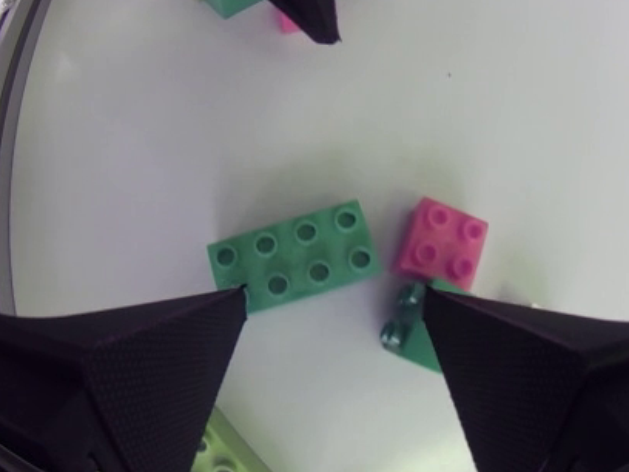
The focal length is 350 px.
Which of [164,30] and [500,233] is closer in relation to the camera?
[500,233]

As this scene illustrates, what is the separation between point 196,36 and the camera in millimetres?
184

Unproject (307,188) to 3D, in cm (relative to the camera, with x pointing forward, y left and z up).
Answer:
(16.0, 0.3, 2.1)

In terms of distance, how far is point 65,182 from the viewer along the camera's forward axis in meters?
0.163

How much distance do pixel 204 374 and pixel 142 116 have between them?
0.481 ft

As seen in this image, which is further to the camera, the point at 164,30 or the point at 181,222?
the point at 164,30

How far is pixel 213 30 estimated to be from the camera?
0.606 feet

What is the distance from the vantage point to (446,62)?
177 mm

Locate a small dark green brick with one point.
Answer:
(410, 330)

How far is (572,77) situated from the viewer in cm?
17.6

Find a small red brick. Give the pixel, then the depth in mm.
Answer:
[444, 242], 133 mm

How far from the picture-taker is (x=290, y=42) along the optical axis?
18.0cm

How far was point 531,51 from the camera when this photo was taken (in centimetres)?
18.0

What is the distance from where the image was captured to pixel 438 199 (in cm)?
15.7

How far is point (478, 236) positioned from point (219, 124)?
0.133m

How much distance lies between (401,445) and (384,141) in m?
0.143

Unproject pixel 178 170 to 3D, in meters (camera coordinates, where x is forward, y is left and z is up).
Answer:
(0.163, 0.068, 0.031)

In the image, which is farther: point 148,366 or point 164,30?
point 164,30

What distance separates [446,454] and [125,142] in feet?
0.733

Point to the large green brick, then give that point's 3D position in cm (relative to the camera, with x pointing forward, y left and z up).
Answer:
(296, 255), at (13.1, 0.7, -0.7)
